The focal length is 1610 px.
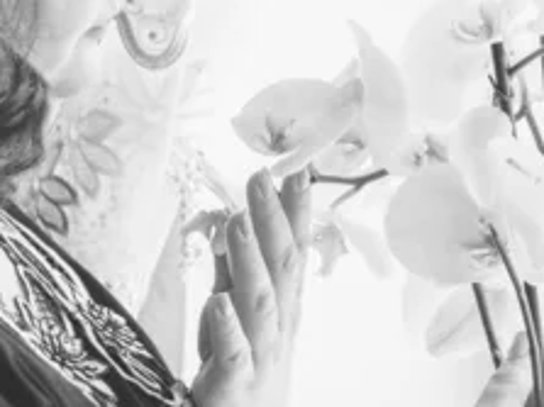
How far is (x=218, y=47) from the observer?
1.46 meters

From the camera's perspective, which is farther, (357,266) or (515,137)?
(357,266)

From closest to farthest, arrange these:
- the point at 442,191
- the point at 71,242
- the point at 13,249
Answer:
the point at 442,191
the point at 13,249
the point at 71,242

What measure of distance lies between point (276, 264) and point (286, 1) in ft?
1.78

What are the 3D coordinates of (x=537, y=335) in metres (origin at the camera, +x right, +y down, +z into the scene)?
(0.15, 0.08, 0.92)

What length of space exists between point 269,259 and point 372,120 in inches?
10.0

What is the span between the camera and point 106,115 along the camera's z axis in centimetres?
149

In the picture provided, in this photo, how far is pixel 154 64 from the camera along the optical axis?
4.78 feet

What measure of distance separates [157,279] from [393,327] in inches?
10.0

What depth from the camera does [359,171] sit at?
1.04m

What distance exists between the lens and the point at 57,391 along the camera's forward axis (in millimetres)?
921

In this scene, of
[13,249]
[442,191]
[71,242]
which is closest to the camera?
[442,191]

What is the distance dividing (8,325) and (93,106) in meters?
0.56

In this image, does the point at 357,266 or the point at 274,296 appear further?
the point at 357,266

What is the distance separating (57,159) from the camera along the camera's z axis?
151 centimetres

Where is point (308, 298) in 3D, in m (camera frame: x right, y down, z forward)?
(0.04, 0.10, 1.65)

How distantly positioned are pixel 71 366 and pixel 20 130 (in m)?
0.15

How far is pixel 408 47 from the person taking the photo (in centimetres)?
94

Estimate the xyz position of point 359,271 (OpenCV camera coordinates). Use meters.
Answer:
(0.09, 0.07, 1.66)

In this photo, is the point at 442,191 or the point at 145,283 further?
the point at 145,283

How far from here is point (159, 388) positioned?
107 cm

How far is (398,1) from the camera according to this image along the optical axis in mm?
1639

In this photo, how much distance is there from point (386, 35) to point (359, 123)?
686 mm
